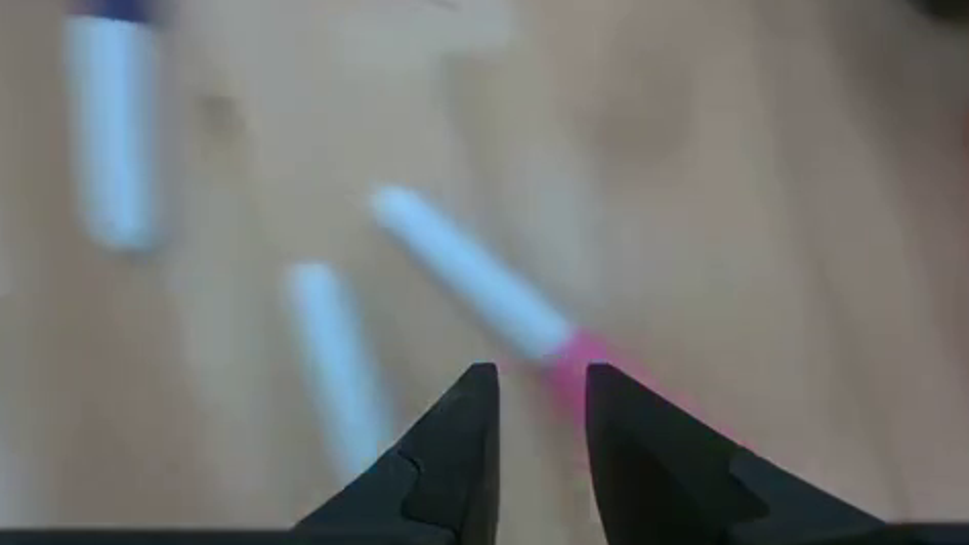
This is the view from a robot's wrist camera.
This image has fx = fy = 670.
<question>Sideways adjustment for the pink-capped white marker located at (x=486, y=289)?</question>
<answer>0.009 metres left</answer>
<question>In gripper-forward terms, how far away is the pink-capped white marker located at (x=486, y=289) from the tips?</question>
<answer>0.039 metres</answer>
